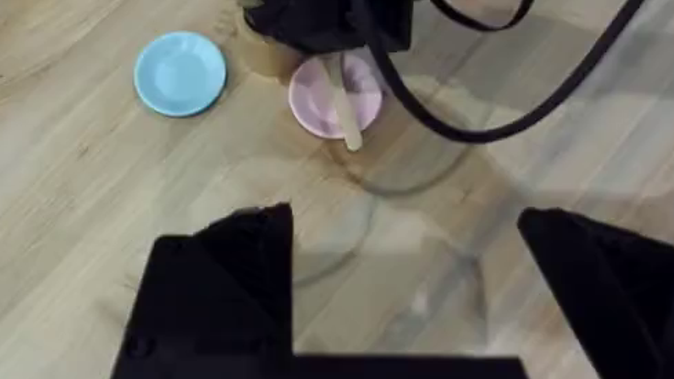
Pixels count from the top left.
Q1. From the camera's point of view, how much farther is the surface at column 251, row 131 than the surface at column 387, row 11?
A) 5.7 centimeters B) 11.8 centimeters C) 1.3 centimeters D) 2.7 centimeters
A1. B

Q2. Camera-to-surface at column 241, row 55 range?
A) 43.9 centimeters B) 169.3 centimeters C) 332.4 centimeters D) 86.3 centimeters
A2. A

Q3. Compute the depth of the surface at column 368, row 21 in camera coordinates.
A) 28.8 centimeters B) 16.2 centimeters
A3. A

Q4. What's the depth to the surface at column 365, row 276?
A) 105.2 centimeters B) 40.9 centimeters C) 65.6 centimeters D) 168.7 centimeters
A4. B

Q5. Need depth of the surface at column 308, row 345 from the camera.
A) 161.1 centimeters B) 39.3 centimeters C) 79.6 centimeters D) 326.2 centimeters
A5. B

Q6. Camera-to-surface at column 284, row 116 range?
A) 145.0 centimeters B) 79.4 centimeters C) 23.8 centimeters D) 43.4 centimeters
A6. D

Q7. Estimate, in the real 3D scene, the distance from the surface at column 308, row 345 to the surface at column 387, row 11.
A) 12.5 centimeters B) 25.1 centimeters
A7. B

